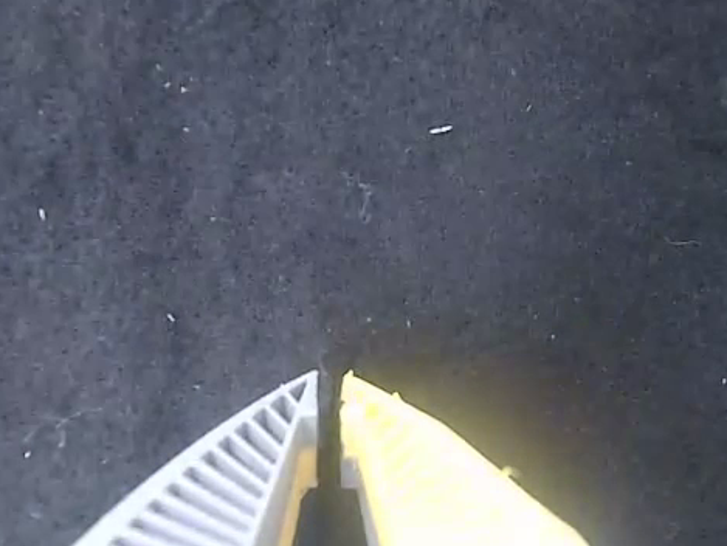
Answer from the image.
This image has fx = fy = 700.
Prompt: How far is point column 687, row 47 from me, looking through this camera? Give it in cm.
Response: 14.4 centimeters.

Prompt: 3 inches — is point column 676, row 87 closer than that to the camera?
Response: No.

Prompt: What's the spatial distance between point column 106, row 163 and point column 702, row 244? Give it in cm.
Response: 12.0 centimeters.

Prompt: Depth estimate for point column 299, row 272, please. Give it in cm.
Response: 14.0 centimeters.

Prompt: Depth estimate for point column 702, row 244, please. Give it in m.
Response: 0.141 meters.

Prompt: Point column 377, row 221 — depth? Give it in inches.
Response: 5.6 inches.

